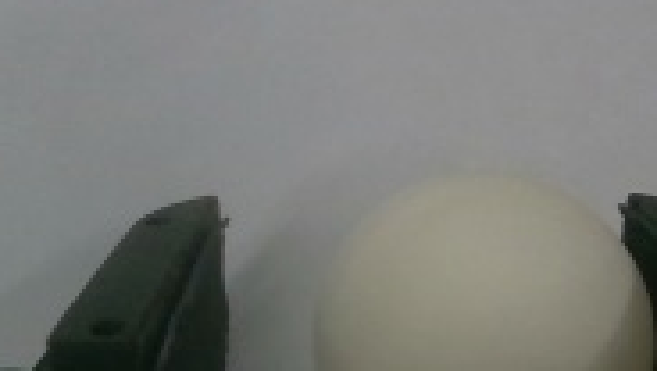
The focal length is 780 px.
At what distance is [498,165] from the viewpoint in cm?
13.5

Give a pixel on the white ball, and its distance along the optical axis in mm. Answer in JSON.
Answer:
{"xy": [483, 337], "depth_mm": 67}

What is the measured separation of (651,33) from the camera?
0.154 metres

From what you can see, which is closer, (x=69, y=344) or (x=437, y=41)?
(x=69, y=344)

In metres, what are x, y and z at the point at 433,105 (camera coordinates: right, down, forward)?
(0.019, -0.014, 0.140)

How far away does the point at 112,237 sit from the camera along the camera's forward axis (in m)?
0.122

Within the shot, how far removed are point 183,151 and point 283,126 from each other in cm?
1.8

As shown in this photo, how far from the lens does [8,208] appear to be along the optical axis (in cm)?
12.2

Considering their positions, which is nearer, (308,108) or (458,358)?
(458,358)

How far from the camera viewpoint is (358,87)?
0.141 metres

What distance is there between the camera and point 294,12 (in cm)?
14.8

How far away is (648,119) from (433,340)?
0.094 m

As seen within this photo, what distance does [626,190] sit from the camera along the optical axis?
0.442 ft

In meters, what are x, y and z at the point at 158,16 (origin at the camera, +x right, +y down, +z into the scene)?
(-0.031, -0.031, 0.144)

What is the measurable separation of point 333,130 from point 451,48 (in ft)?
0.099

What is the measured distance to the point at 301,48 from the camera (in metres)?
0.144

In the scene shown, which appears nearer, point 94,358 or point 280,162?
point 94,358
